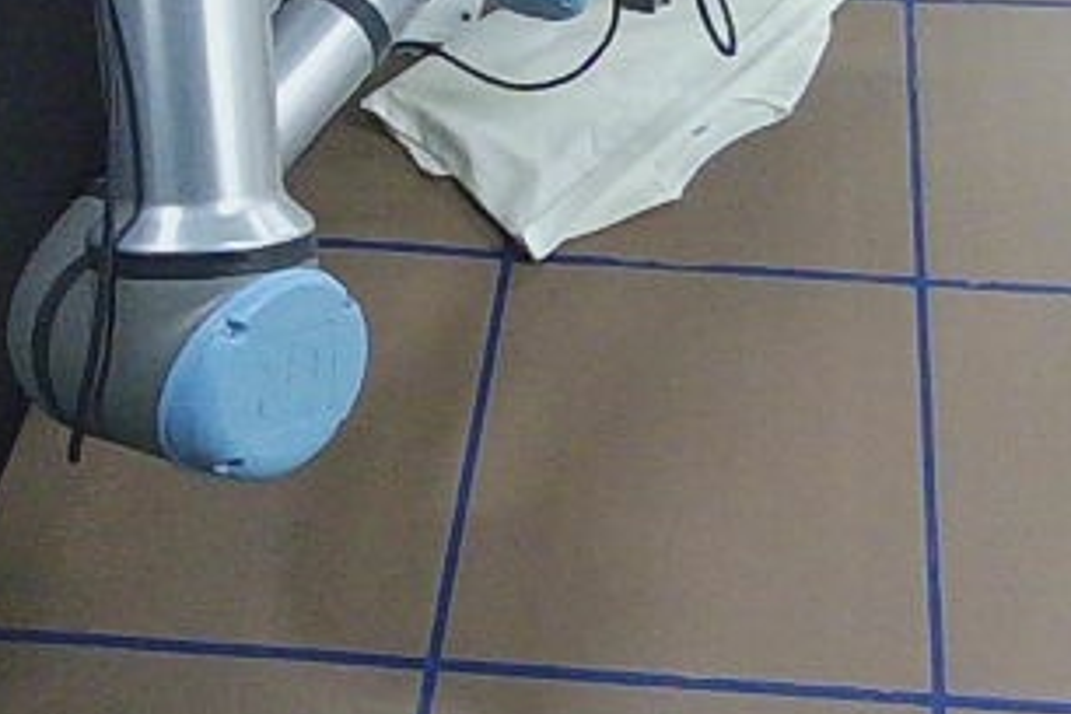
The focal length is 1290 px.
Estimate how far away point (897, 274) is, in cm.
123.8
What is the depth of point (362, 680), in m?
1.01
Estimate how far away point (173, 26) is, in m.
0.63
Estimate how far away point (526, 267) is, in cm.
123.6
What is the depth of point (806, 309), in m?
1.22
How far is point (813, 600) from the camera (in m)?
1.05
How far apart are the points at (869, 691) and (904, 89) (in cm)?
65.4
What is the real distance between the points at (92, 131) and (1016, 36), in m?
0.99
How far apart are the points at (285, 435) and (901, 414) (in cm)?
62.0
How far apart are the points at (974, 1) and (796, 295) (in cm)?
46.3
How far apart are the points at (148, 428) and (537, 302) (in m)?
0.57
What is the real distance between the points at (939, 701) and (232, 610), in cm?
56.6
